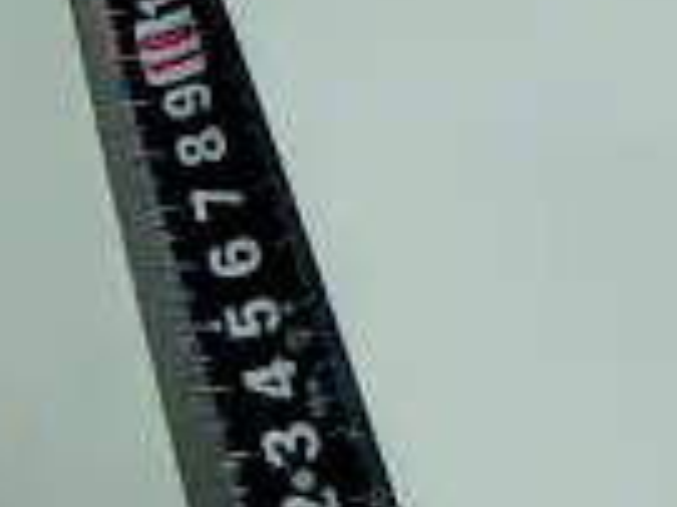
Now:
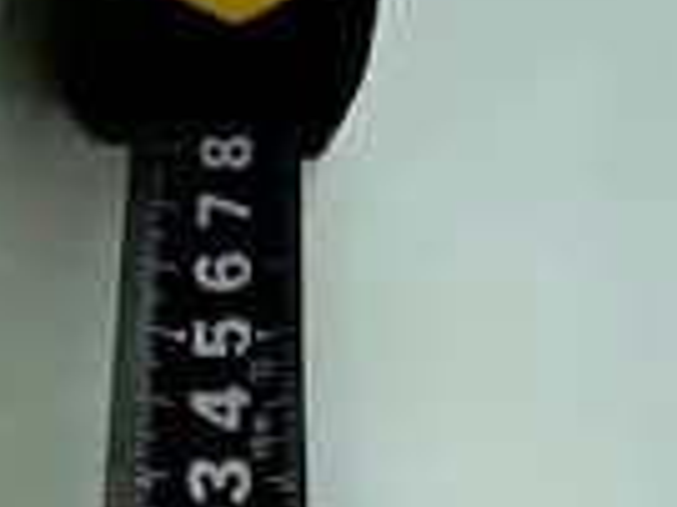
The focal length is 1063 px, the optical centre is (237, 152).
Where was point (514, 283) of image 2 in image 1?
out of view
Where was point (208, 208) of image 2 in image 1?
out of view
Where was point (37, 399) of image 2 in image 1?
out of view
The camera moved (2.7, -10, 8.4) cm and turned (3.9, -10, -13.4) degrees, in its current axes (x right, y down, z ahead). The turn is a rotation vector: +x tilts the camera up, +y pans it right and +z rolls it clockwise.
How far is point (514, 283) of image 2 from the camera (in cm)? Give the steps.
Match in image 1: out of view, so can't triangulate
Depth by eye ≈ 15.9 cm
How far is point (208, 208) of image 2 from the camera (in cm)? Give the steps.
Match in image 1: out of view, so can't triangulate
Depth by eye ≈ 14.7 cm
